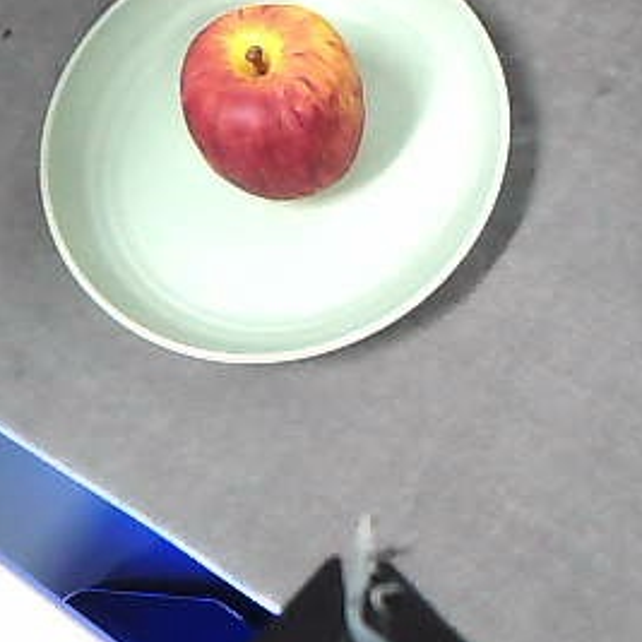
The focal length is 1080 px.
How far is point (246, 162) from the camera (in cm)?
41.7
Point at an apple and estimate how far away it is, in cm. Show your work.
Pixel: (270, 73)
Opposite edges: (272, 6), (272, 198)
Size in pixels = 198 - 6 = 192 px
Real size: about 7.3 cm
Distance from the camera = focal length * real size / size in pixels = 1080 * 7.3 / 192 = 41.1 cm
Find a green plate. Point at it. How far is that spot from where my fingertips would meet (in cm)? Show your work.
Where the fingertips would meet: at (359, 585), depth: about 13.4 cm
Green plate: at (222, 272), depth: about 45.8 cm
Forward = object depth - fingertip depth = 45.8 - 13.4 = 32.4 cm
Right of the fingertips: about -5.8 cm
Down from the fingertips: about -7.0 cm
Total distance = sqrt(forward^2 + right^2 + down^2) = sqrt(32.4^2 + (-5.8)^2 + (-7.0)^2) = 33.7 cm
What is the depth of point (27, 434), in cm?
45.2
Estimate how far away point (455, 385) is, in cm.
43.6
